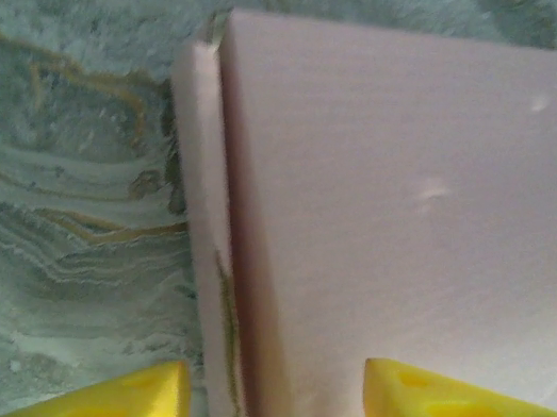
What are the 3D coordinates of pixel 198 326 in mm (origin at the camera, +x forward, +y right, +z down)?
(127, -25, 36)

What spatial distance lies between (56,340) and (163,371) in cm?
4.3

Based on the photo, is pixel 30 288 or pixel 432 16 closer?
pixel 30 288

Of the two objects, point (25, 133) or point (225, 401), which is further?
point (225, 401)

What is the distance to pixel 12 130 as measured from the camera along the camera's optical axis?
0.099 m

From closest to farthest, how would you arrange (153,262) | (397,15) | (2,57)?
1. (2,57)
2. (153,262)
3. (397,15)

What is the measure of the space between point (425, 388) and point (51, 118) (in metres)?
0.104

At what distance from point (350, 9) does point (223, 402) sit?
142mm

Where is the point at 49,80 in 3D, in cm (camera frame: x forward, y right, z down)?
(10.3, -5.7, -3.2)

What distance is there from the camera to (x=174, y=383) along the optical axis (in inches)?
3.00

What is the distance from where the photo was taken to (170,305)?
122 mm

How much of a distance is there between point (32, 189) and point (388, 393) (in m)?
0.093

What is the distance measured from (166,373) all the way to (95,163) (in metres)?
0.060

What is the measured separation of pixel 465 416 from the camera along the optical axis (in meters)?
0.070

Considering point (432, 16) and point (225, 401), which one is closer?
point (225, 401)

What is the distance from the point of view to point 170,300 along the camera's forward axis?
0.122 metres

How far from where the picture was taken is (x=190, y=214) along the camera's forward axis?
0.123 metres

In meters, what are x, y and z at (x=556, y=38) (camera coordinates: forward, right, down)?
(0.235, 0.152, -0.093)

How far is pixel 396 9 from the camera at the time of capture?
0.168 metres

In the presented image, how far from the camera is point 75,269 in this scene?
0.353 feet

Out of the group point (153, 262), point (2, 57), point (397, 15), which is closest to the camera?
point (2, 57)

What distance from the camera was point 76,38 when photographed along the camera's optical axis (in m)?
0.106

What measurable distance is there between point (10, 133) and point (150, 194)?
37 millimetres
